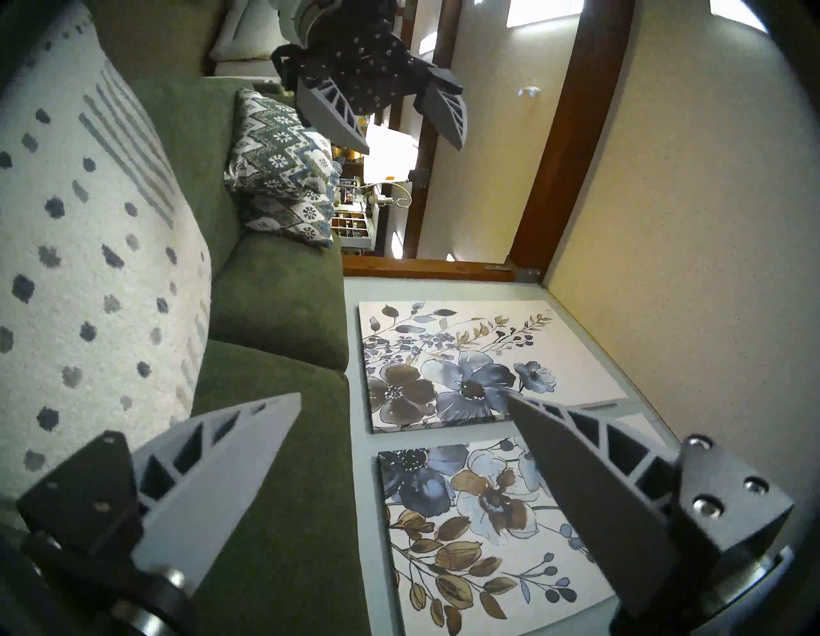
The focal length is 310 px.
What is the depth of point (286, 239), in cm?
126.6
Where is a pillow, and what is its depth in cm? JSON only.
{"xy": [280, 157], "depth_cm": 95.8}
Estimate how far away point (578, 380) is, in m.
1.431
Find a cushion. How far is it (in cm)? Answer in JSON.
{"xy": [286, 575], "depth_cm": 44.3}
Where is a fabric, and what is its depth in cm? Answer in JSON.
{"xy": [192, 111], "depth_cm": 64.3}
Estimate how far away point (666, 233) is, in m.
1.353
